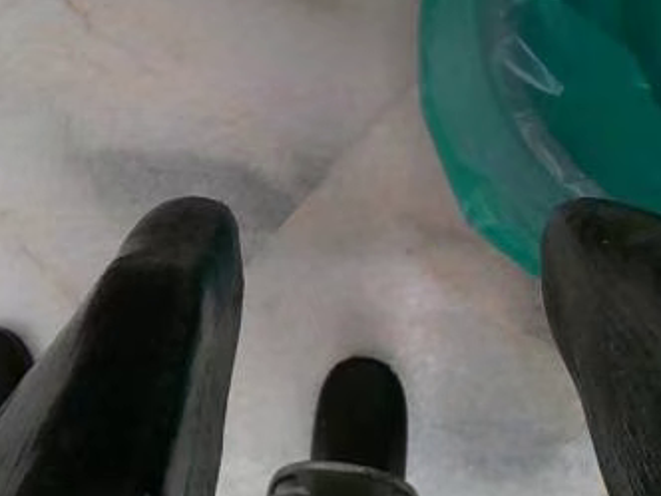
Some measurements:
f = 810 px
<question>Estimate how far from the lens the surface at (38, 178) is. Reply in plain English.</question>
<answer>That's 668 mm.</answer>
<question>Would you say the surface at (164, 349) is behind the surface at (227, 164), depth-wise, from the camera's view?</question>
<answer>no</answer>
<question>Where along the depth axis is the surface at (235, 54), counting from the camera? Reply in plain English.</question>
<answer>670 mm or so.</answer>
<question>How far away from the viewer does the surface at (305, 52) sit? Reply in plain English.</question>
<answer>668 mm from the camera.</answer>
<question>Taking depth into account, what's the distance between the surface at (227, 164) and the surface at (144, 34)? Reply in plain English.</question>
<answer>Approximately 137 mm.</answer>
<question>What is the depth value of the surface at (442, 309)? Reply in plain English.</question>
<answer>Roughly 648 mm from the viewpoint.</answer>
